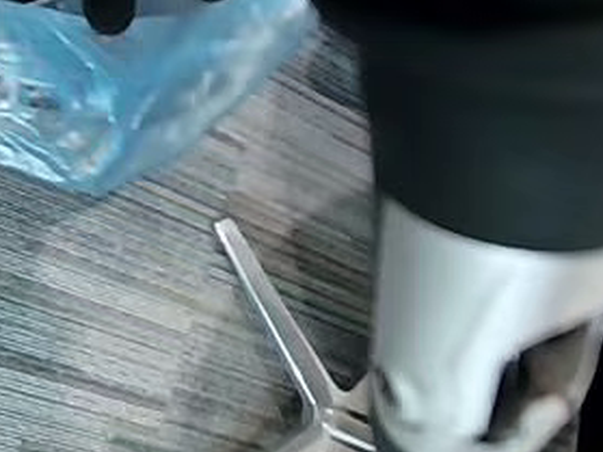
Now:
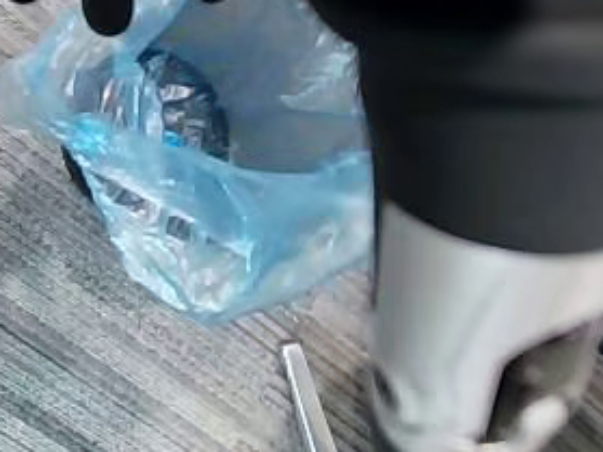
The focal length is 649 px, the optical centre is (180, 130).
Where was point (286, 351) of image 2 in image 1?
[219, 229]
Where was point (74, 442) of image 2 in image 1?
[27, 364]
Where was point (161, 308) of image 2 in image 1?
[81, 213]
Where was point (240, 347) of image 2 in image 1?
[174, 235]
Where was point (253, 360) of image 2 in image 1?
[189, 244]
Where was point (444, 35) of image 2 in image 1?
on the gripper
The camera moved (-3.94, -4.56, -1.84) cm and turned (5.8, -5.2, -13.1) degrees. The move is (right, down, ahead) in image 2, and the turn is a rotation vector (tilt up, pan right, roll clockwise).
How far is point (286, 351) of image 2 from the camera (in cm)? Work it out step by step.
In image 1: (219, 229)
Lens distortion: small
Corrected for the turn = (219, 229) rotated by (-5.8, 5.2, 13.1) degrees = (248, 311)
Parallax in y = 311 − 351 = -40 px
Pixels from centre = 311 − 130 = 181 px
Depth = (focal length × move down − pixels from centre × move ahead) / parallax = (649 × (-4.56) − 181 × (-1.84)) / (-40) = (-2959.44 − (-333.04)) / (-40) = -2626.4 / (-40) = 65.7 cm
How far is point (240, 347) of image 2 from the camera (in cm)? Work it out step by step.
In image 1: (174, 235)
Lens distortion: small
Corrected for the turn = (174, 235) rotated by (-5.8, 5.2, 13.1) degrees = (201, 306)
Parallax in y = 306 − 347 = -41 px
Pixels from centre = 306 − 130 = 176 px
Depth = (focal length × move down − pixels from centre × move ahead) / parallax = (649 × (-4.56) − 176 × (-1.84)) / (-41) = (-2959.44 − (-323.84)) / (-41) = -2635.6 / (-41) = 64.3 cm
